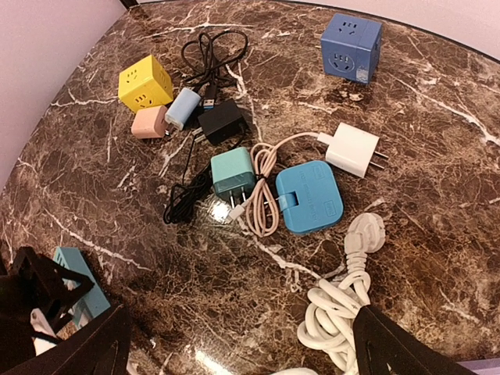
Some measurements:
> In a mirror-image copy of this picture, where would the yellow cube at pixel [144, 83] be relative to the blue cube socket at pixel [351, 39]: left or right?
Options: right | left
right
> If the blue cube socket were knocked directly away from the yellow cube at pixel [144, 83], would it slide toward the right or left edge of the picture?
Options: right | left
right
